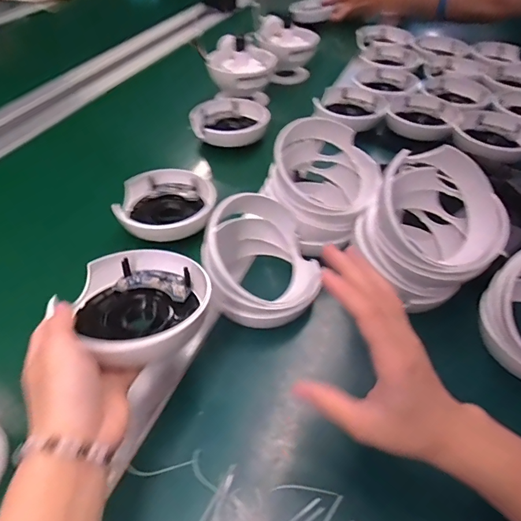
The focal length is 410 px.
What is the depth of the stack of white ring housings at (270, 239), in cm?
41.3
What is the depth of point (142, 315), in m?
0.322
